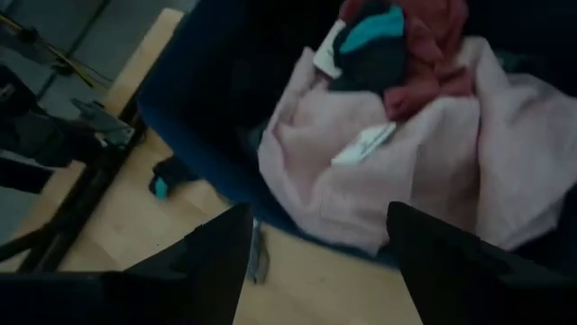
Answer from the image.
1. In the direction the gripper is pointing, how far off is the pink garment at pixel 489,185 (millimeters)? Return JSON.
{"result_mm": 86}
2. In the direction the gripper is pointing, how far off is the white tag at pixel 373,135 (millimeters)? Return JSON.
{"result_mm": 116}
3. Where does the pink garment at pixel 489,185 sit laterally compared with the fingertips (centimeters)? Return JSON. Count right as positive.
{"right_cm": 12.6}
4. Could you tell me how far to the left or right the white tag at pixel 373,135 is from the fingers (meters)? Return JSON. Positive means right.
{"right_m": 0.051}
